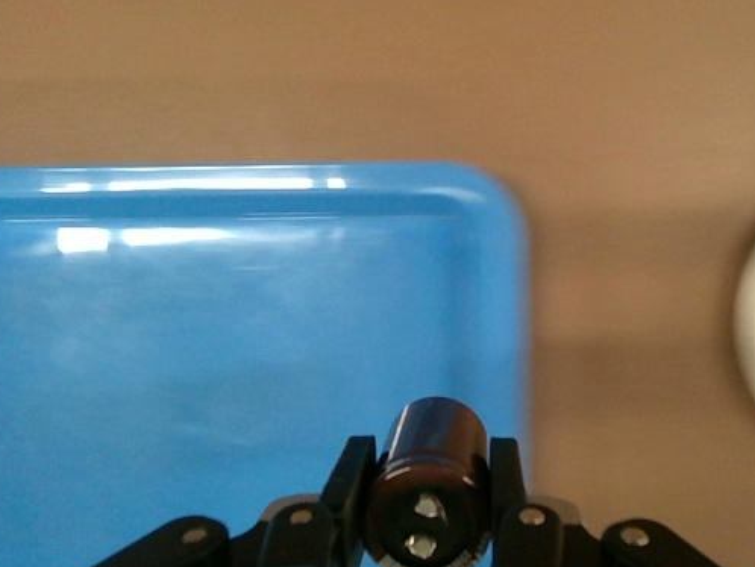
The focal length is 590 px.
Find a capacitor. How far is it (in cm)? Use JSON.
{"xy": [429, 484], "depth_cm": 12.5}
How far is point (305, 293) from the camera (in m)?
0.30
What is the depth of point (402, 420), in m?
0.16
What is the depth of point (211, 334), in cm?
29.8
